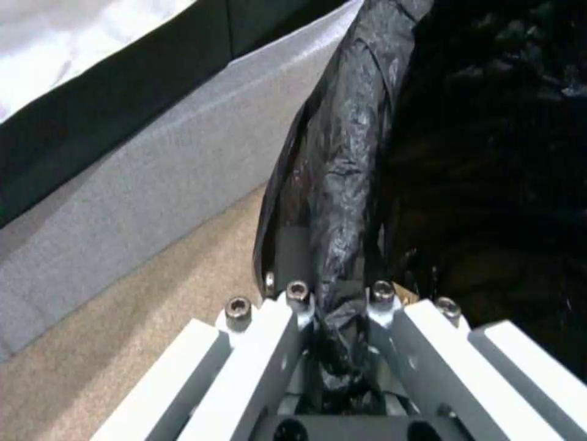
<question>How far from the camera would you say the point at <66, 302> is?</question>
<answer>42.0 centimetres</answer>
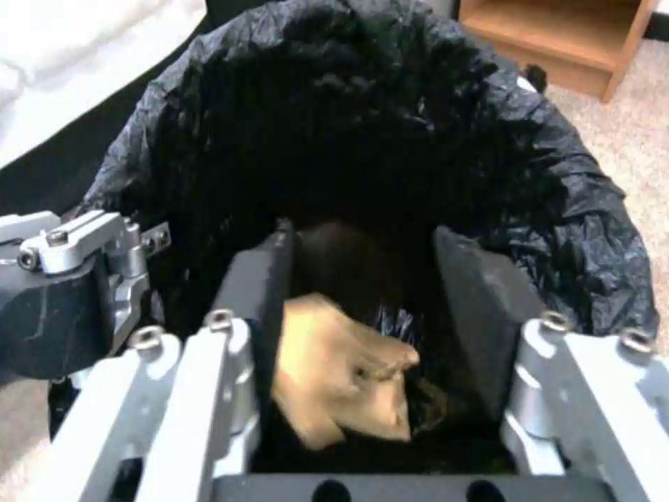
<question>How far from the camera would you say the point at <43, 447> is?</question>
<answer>49.1 centimetres</answer>
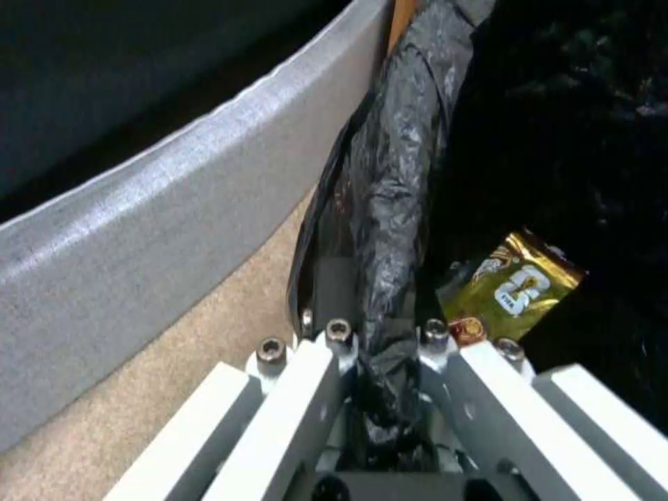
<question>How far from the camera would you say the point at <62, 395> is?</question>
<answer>39.2 centimetres</answer>
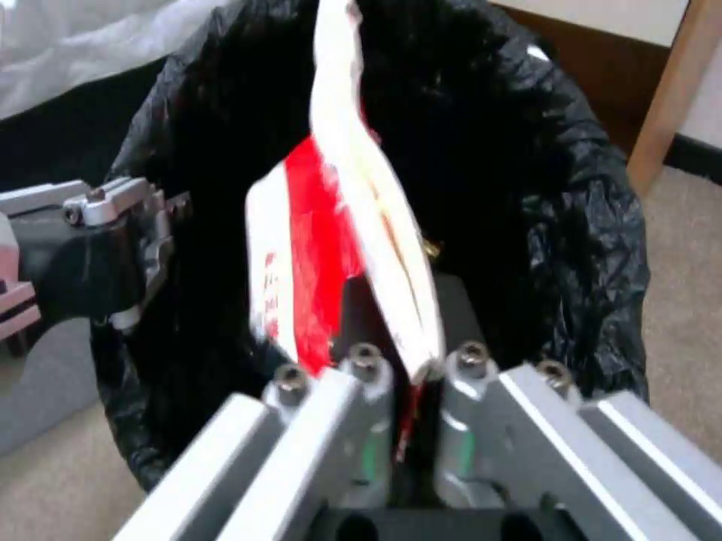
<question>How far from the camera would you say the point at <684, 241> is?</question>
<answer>65.1 centimetres</answer>
